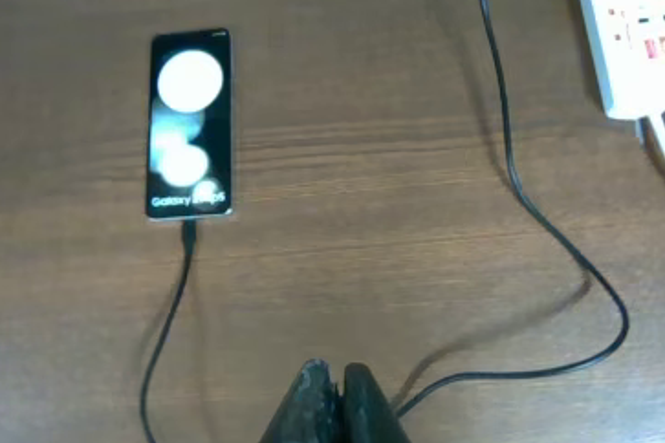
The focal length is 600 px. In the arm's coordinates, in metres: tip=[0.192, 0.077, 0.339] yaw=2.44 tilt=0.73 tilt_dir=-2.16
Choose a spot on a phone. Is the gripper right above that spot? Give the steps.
Phone: at (189, 108)
Where the gripper would land: (389, 365)
Error right in the picture ~ -0.164 m
Error up in the picture ~ 0.202 m
Picture right, in the arm's axes = (cos(yaw), sin(yaw)) = (cos(2.44), sin(2.44)) = (-0.764, 0.645)
Picture up, in the arm's axes = (-sin(yaw), cos(yaw)) = (-0.645, -0.764)
Move = error right * picture right + error up * picture up = -0.164 * (-0.764, 0.645) + 0.202 * (-0.645, -0.764) = (-0.005, -0.260) m
Target = tip + move = (0.192, 0.077) + (-0.005, -0.260) = (0.187, -0.183) m
Distance to move = sqrt((-0.005)**2 + (-0.260)**2) = 0.260 m
Lined up (within 0.02 m)? 0.260 >= 0.02, so no
